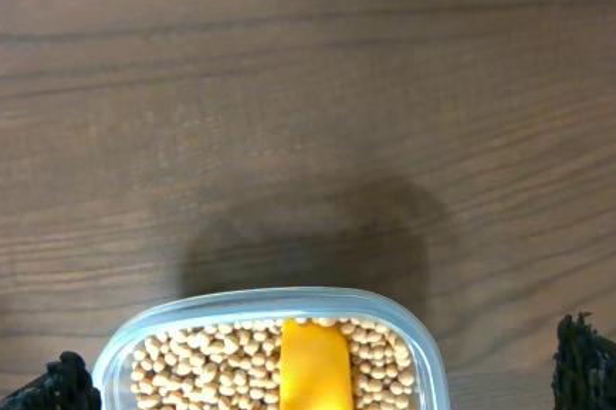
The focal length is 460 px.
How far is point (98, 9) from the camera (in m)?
0.271
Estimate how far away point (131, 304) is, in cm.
28.4
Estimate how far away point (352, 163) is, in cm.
26.9
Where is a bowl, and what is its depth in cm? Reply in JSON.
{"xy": [291, 302], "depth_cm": 20.7}
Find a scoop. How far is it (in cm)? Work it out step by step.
Pixel: (317, 392)
Endpoints: (280, 397), (351, 399)
Span in the image = sqrt((351 - 280)**2 + (399 - 397)**2) = 71 px
Real span ~ 3.2 cm
Distance = focal length * real span / span in the image = 460 * 3.2 / 71 = 20.7 cm
